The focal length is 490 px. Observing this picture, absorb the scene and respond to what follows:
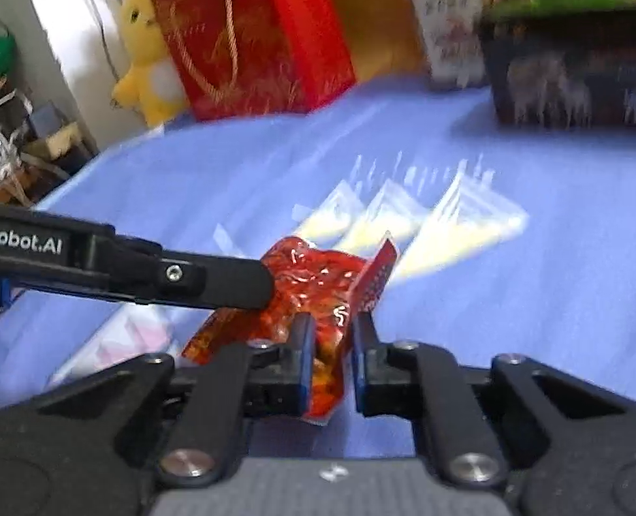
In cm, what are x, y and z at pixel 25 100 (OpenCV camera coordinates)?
(-55.1, -27.9, 75.2)

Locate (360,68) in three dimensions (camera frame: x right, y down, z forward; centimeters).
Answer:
(5.2, -23.4, 56.7)

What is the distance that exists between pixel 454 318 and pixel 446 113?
0.24 metres

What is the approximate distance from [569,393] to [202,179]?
0.38 m

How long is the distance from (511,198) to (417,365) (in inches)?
6.97

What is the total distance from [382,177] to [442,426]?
0.838 feet

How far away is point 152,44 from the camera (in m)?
0.58

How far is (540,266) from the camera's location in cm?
19.3

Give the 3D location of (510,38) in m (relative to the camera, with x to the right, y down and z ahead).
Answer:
(0.127, -0.143, 0.279)

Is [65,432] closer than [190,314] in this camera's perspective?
Yes

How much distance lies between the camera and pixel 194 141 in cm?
52.4

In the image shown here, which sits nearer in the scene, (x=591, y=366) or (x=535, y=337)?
(x=591, y=366)

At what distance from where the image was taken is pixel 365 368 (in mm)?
100

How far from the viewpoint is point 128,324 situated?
0.885 ft

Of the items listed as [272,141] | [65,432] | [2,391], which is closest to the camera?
[65,432]

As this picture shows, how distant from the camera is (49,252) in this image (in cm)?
11.5

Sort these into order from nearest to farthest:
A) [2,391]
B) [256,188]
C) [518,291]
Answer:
1. [518,291]
2. [2,391]
3. [256,188]

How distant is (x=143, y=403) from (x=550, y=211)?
0.21 meters

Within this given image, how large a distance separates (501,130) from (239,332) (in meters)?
0.24

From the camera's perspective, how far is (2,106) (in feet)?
2.53

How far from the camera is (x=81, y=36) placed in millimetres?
750

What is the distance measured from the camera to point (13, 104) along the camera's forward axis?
2.525 feet

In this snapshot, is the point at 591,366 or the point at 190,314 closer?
the point at 591,366
